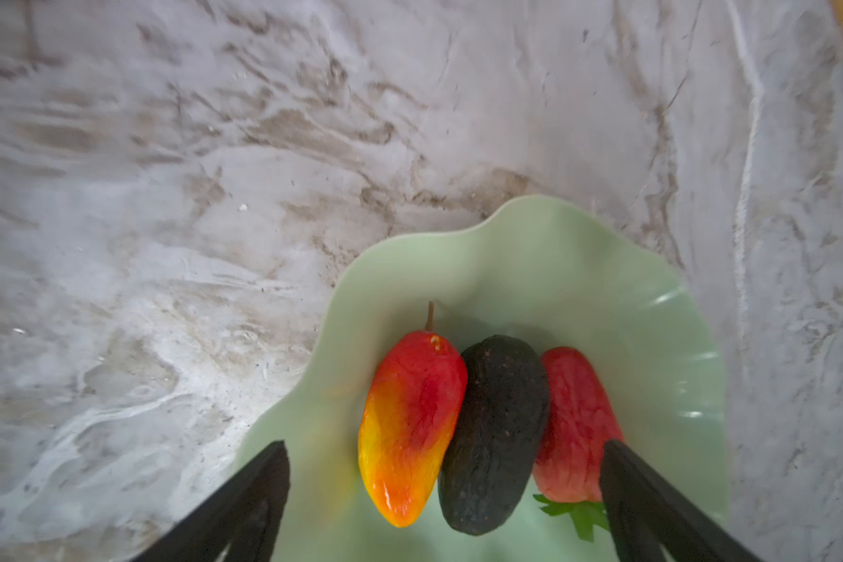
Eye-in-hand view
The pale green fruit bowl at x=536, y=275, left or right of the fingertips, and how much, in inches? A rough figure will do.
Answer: Just about 2 in right.
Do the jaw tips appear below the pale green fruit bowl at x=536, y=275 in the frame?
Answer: Yes.
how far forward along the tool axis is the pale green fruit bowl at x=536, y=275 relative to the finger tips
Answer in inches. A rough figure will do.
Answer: Approx. 3 in.
